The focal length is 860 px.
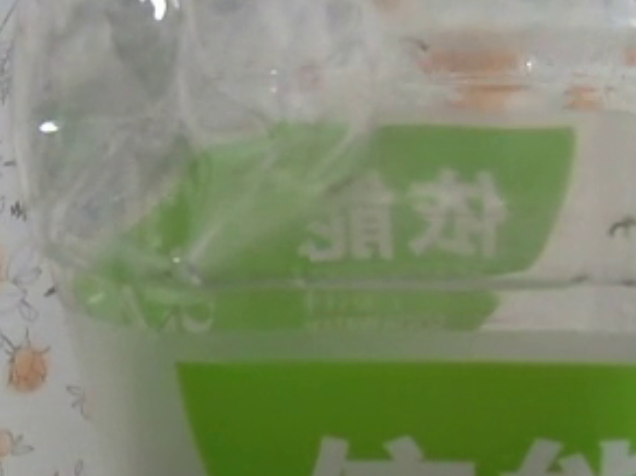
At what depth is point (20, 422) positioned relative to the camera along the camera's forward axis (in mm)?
370

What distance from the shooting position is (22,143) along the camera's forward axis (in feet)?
1.34

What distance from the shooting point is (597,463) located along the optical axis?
5.3cm

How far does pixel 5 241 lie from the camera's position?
400mm

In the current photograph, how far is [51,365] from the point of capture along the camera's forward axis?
37.4 cm

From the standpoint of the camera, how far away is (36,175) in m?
0.40
